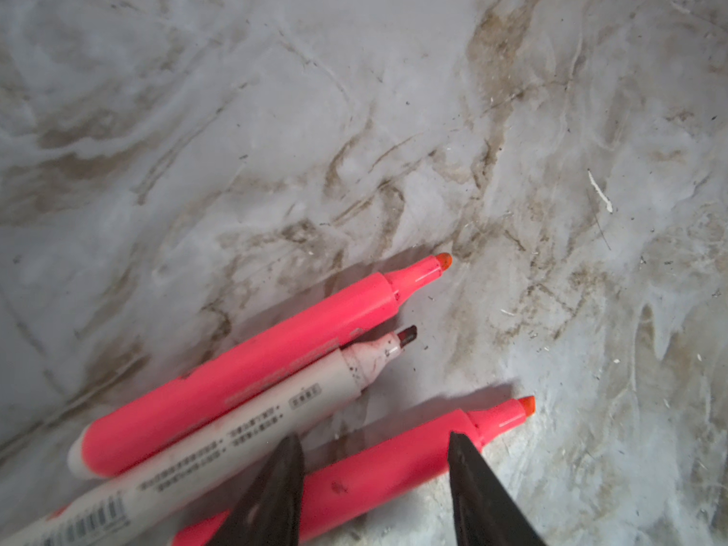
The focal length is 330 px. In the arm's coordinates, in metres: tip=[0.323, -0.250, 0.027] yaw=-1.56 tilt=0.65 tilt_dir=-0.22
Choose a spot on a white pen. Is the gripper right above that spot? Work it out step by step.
White pen: at (272, 414)
Where the gripper would land: (374, 456)
Offset right in the image: about -0.030 m
Offset up in the image: about 0.012 m
Image right, in the arm's axes = (cos(yaw), sin(yaw)) = (cos(-1.56), sin(-1.56)) = (0.011, -1.000)
Image up, in the arm's axes = (-sin(yaw), cos(yaw)) = (1.000, 0.011)
Move = offset right * image right + offset up * image up = -0.030 * (0.011, -1.000) + 0.012 * (1.000, 0.011) = (0.012, 0.030) m
New position = tip + move = (0.323, -0.250) + (0.012, 0.030) = (0.335, -0.220) m
Distance to move = sqrt(0.012^2 + 0.030^2) = 0.032 m
Lined up (within 0.02 m)? 0.032 >= 0.02, so no
